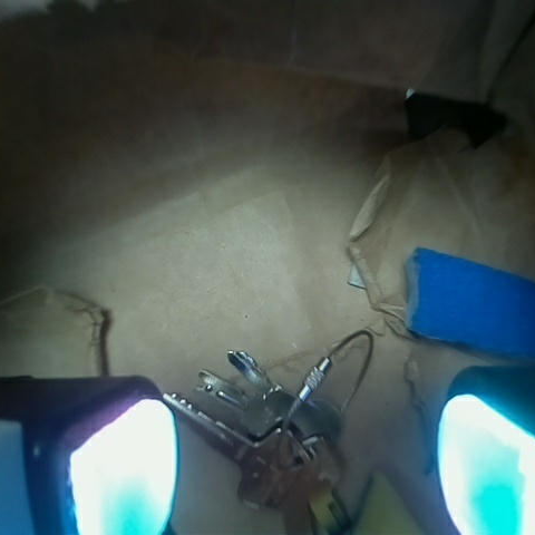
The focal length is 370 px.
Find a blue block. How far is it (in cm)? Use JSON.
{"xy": [476, 305], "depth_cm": 12.1}
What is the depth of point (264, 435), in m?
0.13
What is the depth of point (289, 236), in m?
0.14
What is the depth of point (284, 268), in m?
0.14
